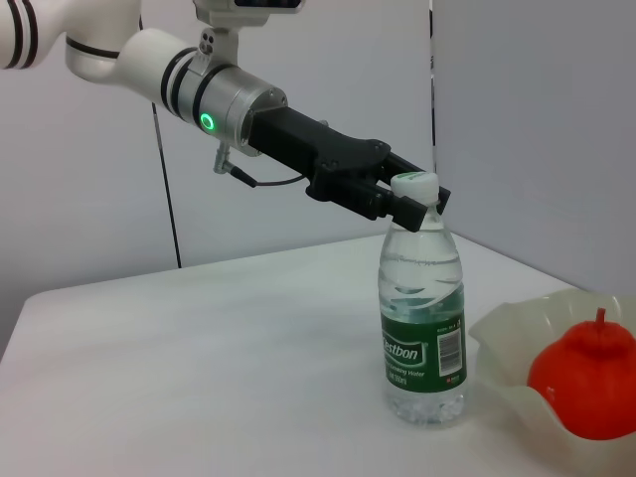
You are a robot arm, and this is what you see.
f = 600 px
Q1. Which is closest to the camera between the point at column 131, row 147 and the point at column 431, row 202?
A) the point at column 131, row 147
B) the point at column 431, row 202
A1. B

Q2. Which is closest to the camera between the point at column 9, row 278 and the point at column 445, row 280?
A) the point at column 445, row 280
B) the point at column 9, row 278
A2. A

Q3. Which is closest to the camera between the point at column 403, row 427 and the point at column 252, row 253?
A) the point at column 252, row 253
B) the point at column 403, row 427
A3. B

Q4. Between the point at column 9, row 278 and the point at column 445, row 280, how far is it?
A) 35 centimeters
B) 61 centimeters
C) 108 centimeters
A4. B

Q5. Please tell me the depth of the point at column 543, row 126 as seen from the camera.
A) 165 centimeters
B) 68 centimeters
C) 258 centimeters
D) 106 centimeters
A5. B

